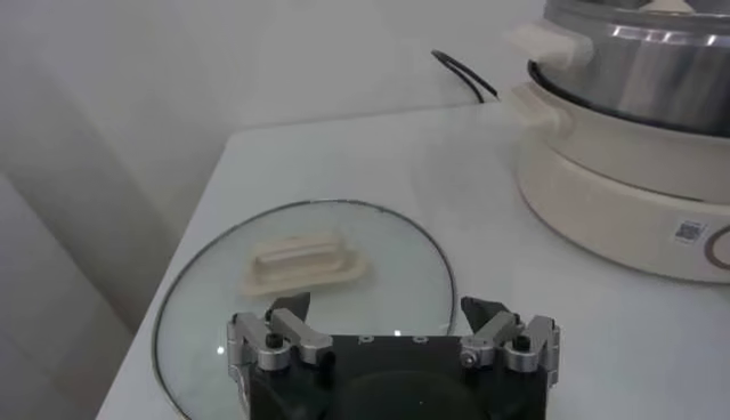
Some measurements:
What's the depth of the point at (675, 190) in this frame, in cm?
The point at (675, 190) sits about 29.5 centimeters away.
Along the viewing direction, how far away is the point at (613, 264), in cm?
The point at (613, 264) sits about 36.5 centimeters away.
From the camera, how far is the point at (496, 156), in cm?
That's 53.6 centimeters.
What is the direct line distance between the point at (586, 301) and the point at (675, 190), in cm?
About 11.6 centimeters apart.
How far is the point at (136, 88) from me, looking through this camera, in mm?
The point at (136, 88) sits about 592 millimeters away.
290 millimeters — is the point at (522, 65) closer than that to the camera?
nope
